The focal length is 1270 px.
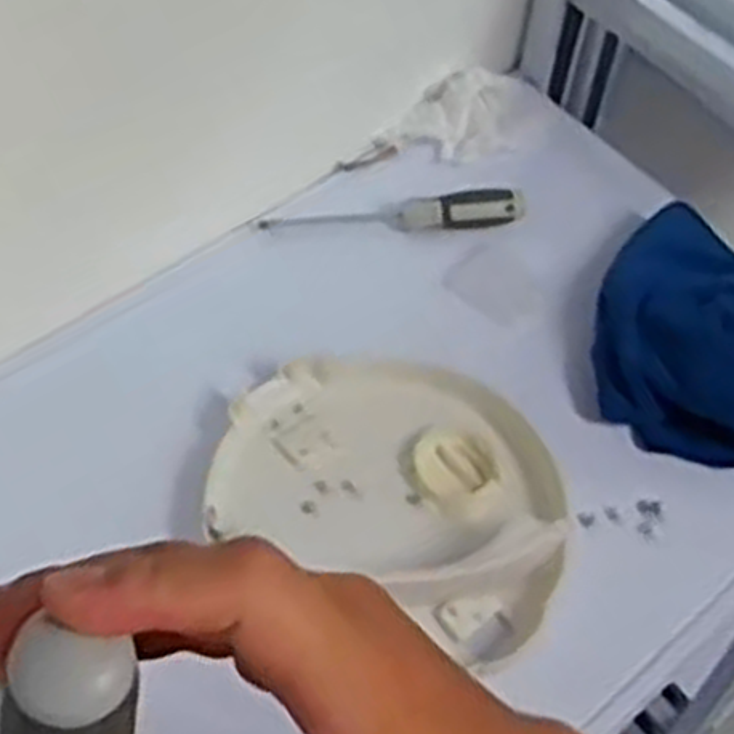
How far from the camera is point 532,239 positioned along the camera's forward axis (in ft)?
2.959

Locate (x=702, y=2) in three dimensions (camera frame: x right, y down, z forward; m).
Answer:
(0.260, -0.282, 0.955)

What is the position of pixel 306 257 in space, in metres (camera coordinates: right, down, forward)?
(-0.042, -0.079, 0.900)

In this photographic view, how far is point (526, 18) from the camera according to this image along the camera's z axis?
98.3 cm

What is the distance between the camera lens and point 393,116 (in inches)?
37.73

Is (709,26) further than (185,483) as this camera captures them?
Yes

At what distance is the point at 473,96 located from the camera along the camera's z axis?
0.963 m

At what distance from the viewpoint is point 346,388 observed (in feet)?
2.680

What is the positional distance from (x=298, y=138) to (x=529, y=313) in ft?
0.738

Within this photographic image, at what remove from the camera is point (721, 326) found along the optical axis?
2.606 ft

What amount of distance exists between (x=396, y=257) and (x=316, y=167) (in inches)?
4.39

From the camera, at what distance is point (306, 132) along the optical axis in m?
0.950

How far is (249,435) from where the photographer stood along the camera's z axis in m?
0.787

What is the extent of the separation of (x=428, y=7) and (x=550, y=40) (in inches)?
4.91

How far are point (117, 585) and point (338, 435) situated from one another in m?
0.518

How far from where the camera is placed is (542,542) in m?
0.731

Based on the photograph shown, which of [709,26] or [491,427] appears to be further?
[709,26]

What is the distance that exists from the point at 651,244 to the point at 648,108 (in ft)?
0.867

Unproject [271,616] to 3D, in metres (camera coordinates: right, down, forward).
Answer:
(-0.021, 0.053, 0.284)

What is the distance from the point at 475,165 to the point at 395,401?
0.714ft
